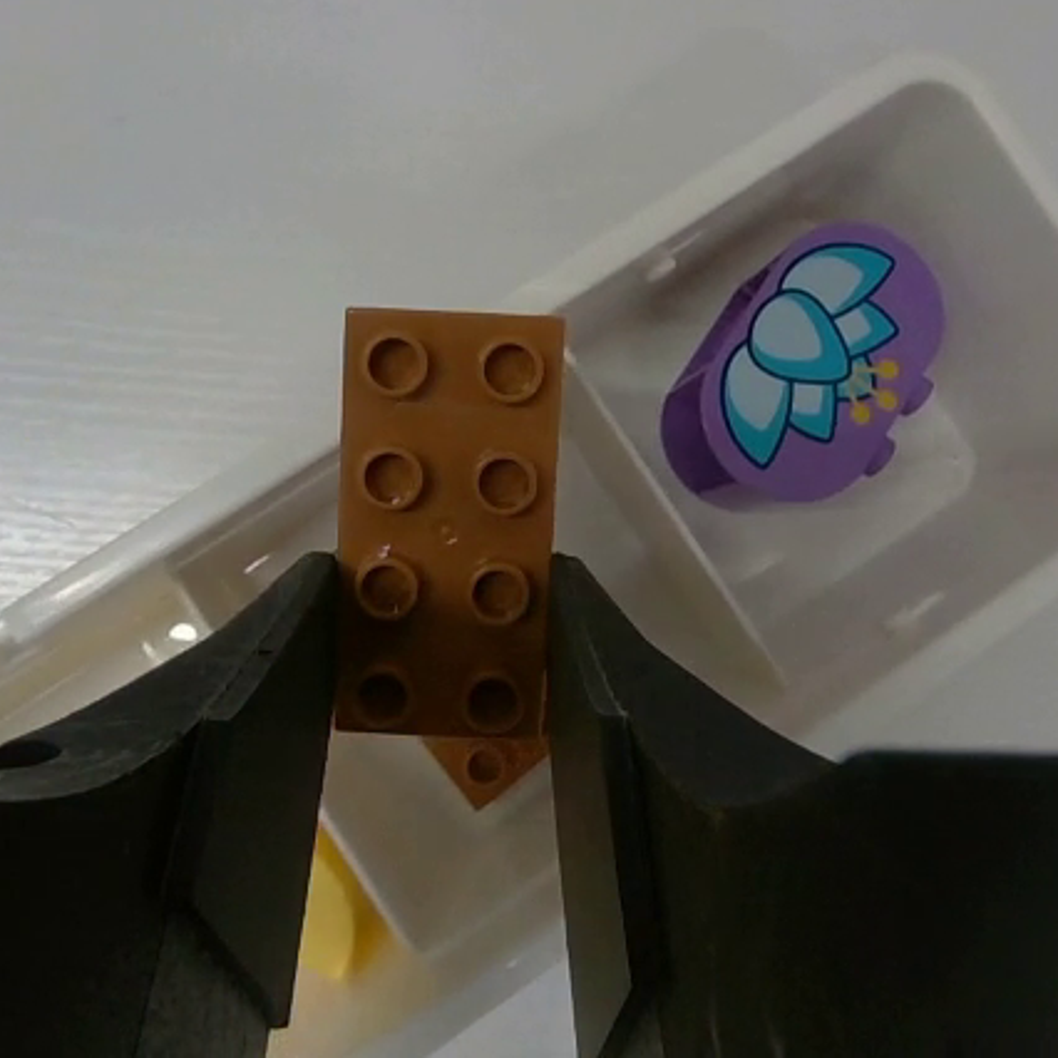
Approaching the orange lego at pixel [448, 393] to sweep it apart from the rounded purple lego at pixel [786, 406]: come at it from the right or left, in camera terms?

right

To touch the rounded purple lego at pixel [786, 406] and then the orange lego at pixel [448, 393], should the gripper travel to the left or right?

left

